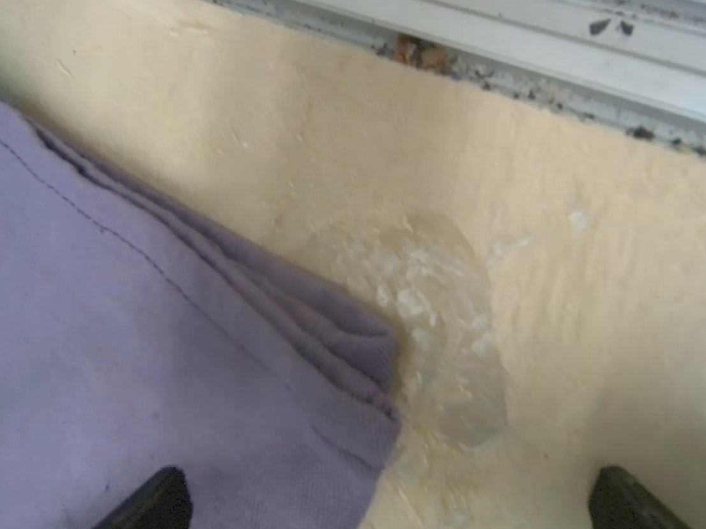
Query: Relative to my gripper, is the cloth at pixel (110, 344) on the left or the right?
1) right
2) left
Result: 2) left
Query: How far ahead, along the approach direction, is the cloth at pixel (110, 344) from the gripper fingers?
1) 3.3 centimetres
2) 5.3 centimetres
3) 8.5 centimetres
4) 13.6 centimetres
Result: 2) 5.3 centimetres
